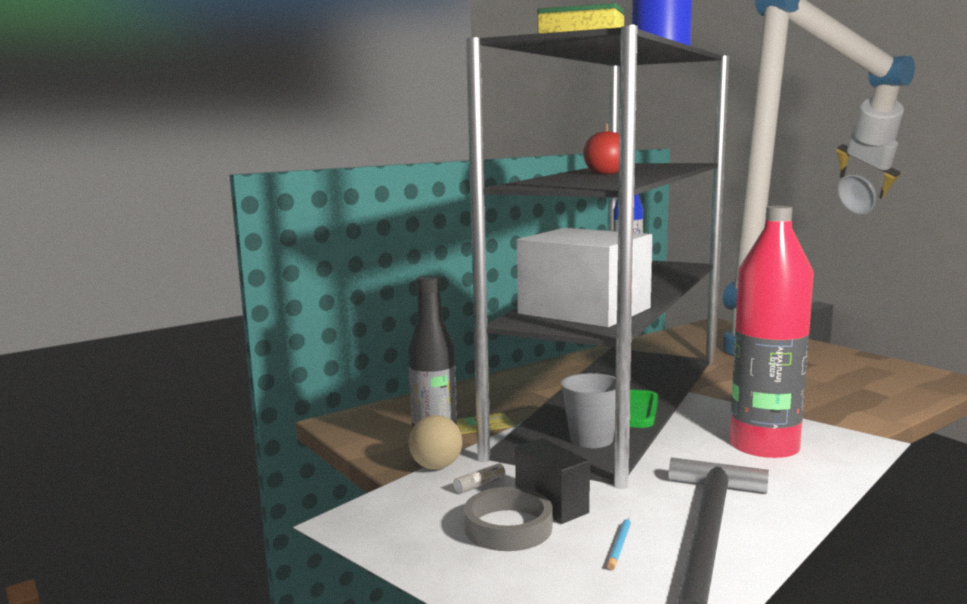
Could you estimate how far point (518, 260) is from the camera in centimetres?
100.6

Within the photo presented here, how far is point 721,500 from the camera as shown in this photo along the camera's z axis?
2.747 ft

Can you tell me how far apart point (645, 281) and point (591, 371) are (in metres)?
0.34

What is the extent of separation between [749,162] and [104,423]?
3.06 meters

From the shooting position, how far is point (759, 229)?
1.36m

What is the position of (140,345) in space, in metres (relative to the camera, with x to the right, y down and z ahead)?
(-2.040, 0.258, 4.652)

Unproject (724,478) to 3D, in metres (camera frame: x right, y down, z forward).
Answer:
(0.272, 0.199, 0.885)

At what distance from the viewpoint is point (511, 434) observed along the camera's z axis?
1.06 meters

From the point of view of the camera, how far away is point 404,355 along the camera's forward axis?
4.623ft

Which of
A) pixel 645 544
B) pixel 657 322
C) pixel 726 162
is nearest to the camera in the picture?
pixel 645 544

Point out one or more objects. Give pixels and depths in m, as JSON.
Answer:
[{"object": "box", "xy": [554, 477], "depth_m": 0.834}, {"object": "bowl", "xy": [857, 194], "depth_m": 1.595}]

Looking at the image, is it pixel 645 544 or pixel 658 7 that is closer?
pixel 645 544

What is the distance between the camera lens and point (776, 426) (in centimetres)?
97.6

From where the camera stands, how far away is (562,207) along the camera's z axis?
1.57m

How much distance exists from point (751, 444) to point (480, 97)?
0.55 meters

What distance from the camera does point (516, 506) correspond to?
0.87 meters

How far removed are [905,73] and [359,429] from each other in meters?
1.11

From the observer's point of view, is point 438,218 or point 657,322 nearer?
point 438,218
